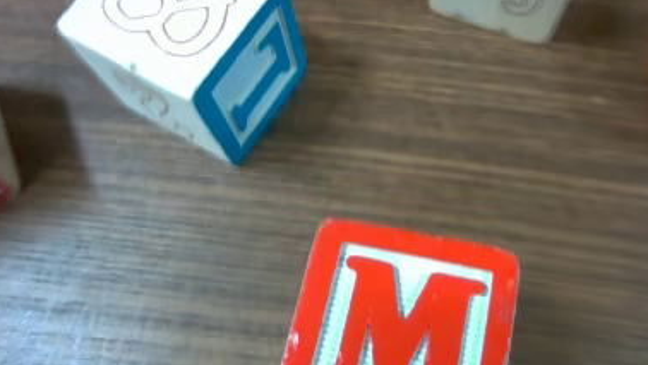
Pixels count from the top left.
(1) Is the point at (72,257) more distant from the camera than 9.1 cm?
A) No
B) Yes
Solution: B
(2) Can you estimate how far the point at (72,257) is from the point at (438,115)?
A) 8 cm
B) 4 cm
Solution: A
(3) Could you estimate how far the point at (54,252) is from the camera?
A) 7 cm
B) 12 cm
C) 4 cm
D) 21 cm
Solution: B
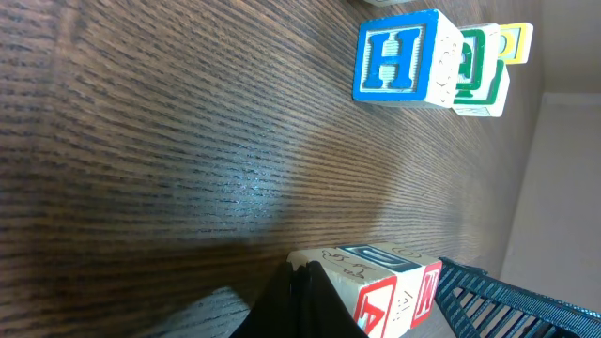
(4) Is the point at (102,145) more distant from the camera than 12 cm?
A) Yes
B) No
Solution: B
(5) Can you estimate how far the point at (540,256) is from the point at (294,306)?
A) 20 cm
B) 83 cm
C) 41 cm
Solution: B
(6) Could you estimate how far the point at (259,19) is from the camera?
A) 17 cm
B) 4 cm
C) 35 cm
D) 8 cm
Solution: D
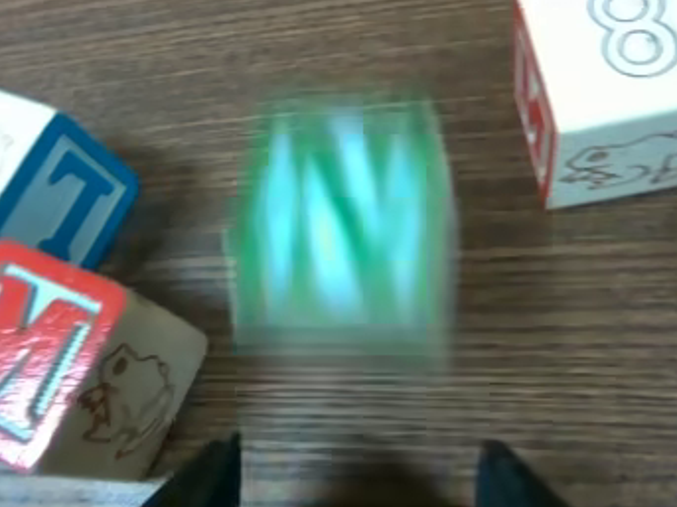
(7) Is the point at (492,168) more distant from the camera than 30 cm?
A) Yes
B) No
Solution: B
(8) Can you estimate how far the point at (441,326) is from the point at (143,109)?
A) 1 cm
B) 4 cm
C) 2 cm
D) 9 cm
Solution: D
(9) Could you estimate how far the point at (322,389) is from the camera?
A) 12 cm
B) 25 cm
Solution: A
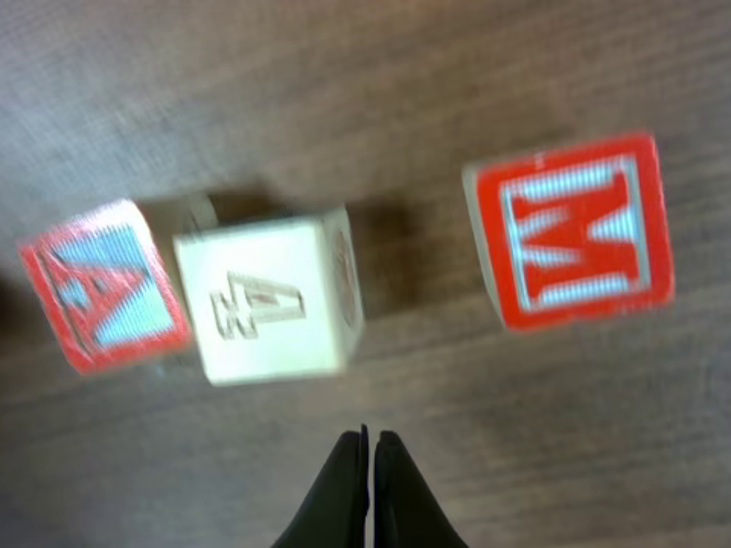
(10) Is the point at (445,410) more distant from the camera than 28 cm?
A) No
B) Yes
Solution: A
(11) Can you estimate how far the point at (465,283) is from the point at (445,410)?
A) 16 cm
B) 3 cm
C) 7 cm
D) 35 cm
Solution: B
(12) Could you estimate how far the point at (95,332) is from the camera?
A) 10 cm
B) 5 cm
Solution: A
